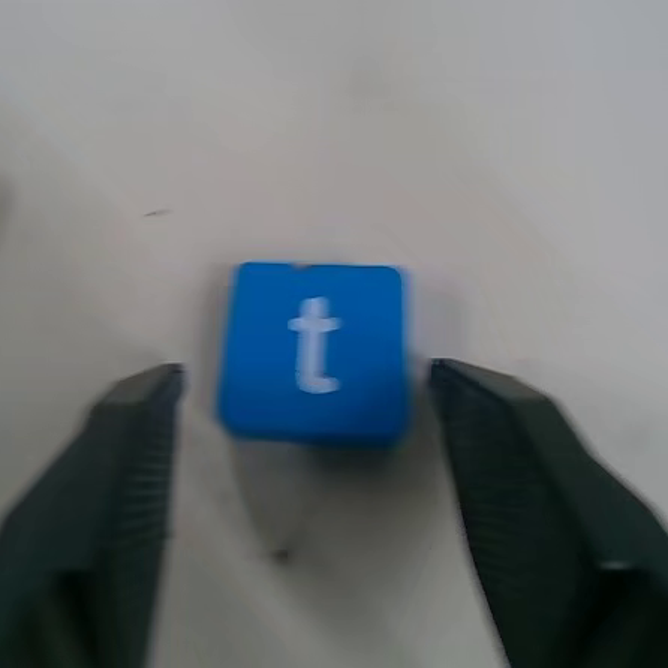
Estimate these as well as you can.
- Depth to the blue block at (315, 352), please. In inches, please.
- approx. 4.6 inches
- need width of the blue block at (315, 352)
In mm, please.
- approx. 36 millimeters
